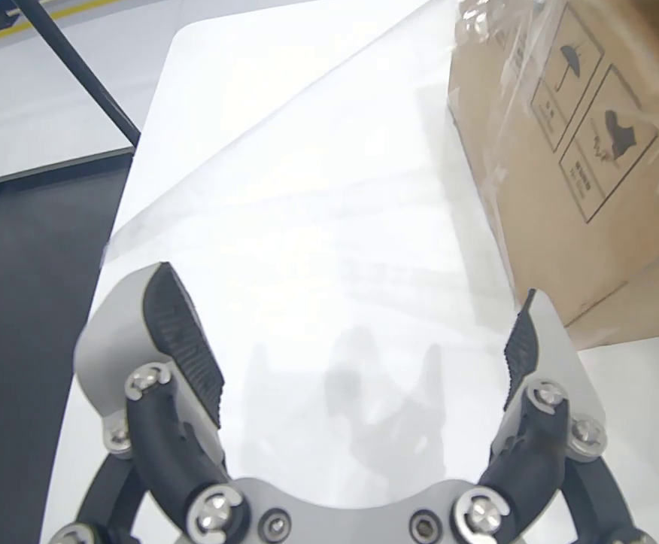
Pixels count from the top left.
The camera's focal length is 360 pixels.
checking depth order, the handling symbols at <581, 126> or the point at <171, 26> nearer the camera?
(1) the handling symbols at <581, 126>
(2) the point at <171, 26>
1
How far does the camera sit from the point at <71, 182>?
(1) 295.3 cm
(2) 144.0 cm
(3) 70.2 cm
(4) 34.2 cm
3
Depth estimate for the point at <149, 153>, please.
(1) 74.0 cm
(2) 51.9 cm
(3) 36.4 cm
3
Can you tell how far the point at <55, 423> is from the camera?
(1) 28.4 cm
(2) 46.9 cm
2
